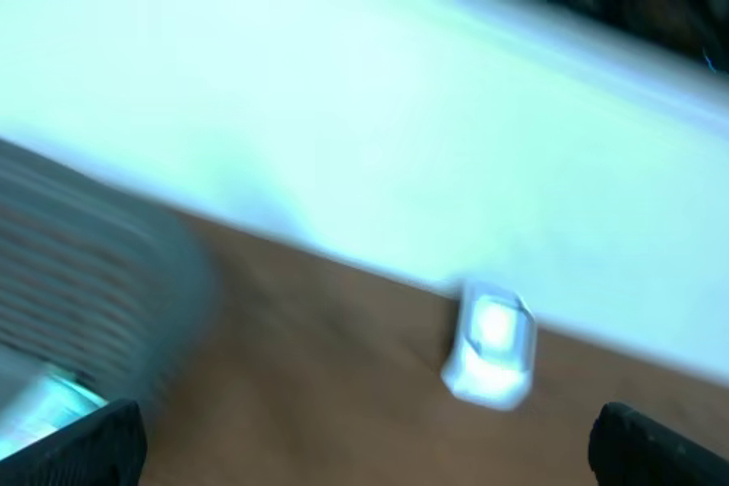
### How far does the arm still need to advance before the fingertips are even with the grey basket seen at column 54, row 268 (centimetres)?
22

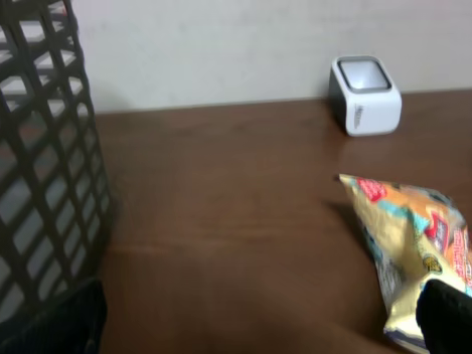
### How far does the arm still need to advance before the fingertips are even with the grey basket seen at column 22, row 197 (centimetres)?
8

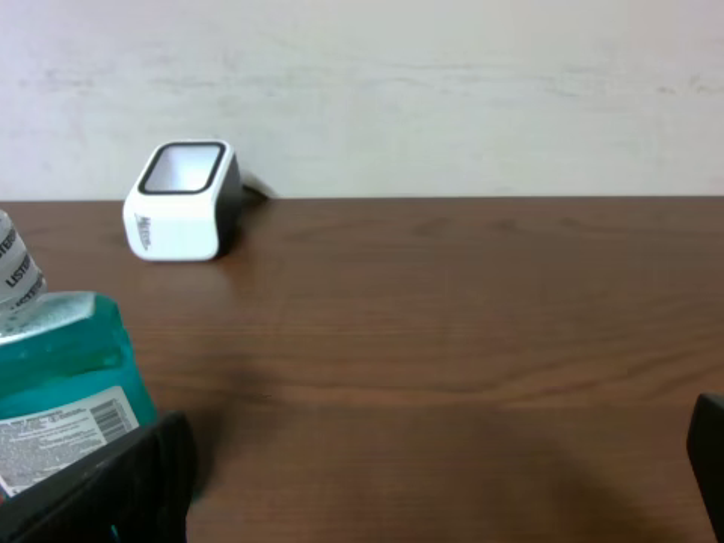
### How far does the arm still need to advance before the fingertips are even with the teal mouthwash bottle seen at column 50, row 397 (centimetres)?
8

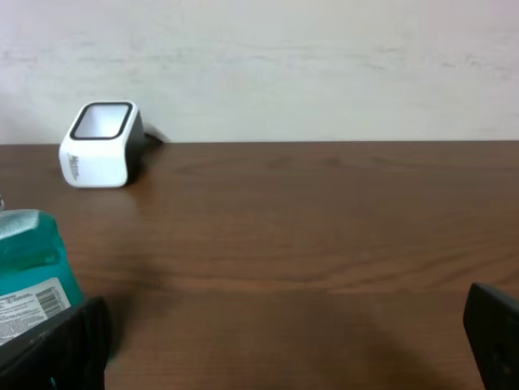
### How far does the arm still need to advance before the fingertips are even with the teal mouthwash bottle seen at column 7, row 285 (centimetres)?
8

